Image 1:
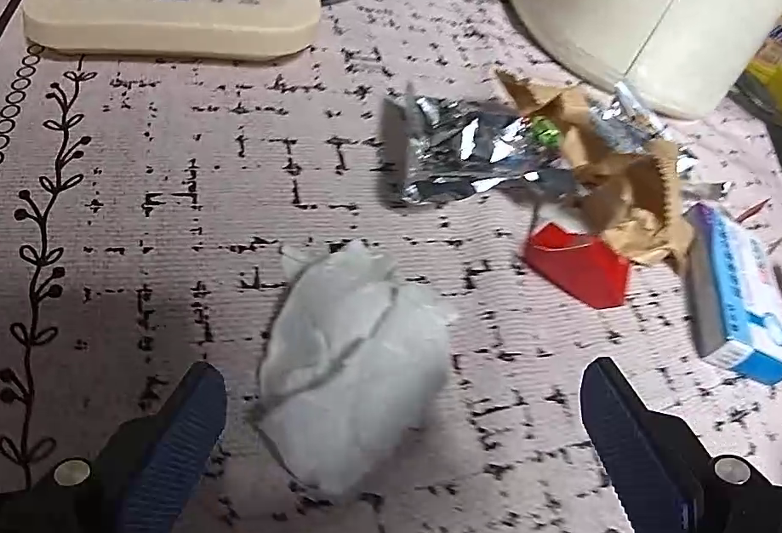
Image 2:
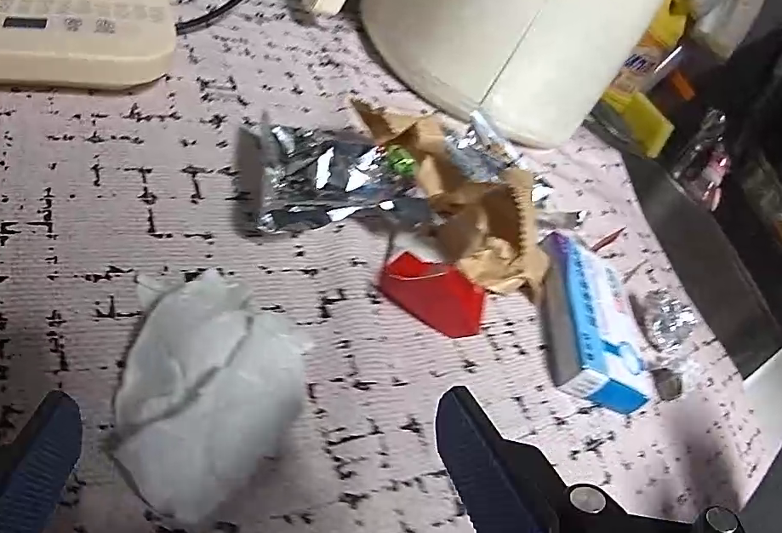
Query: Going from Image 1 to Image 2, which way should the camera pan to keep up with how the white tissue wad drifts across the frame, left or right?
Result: Left.
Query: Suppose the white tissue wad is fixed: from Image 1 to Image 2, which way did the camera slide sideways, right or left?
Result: Right.
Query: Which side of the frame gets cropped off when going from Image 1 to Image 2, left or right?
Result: Left.
